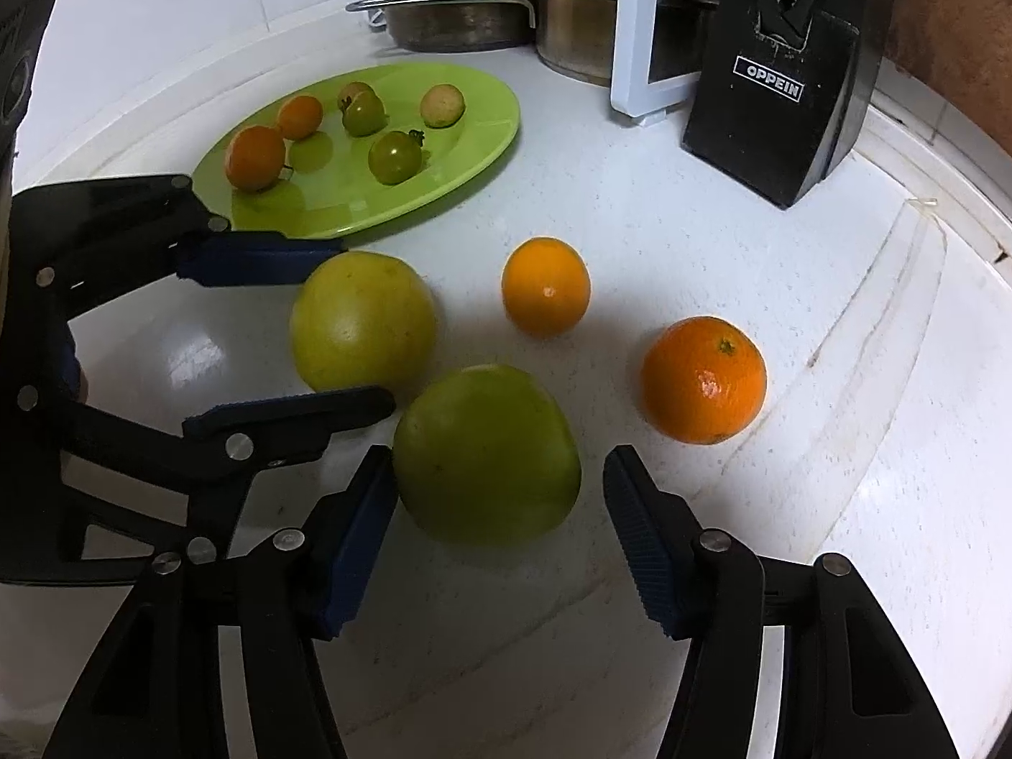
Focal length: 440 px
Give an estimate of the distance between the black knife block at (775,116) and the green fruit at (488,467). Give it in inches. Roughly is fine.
9 inches
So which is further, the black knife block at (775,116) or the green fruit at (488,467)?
the black knife block
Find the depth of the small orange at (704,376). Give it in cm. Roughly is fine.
12 centimeters
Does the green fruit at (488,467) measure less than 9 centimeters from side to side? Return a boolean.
true
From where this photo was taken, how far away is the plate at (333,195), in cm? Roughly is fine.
22 centimeters
